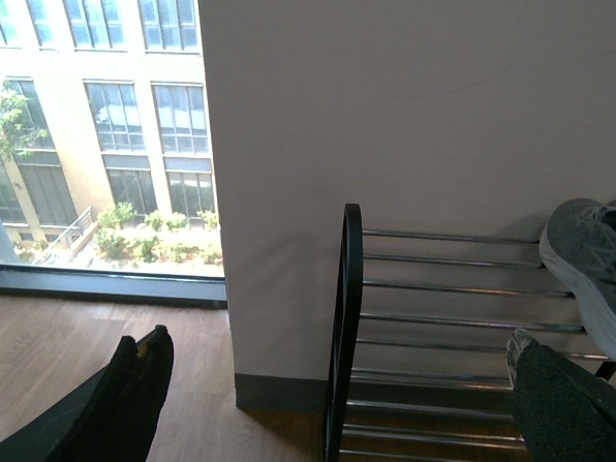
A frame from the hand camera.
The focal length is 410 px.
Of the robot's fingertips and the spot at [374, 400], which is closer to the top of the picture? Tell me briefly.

The robot's fingertips are nearer the top of the picture than the spot at [374, 400].

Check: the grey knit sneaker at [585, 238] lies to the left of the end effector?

No.

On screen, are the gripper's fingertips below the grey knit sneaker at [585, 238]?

Yes.

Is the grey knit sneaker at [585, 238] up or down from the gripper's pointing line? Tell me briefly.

Shift down.

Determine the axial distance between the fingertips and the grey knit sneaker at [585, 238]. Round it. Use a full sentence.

The forward offset of the grey knit sneaker at [585, 238] from the gripper's fingertips along the tool axis is 0.29 meters.

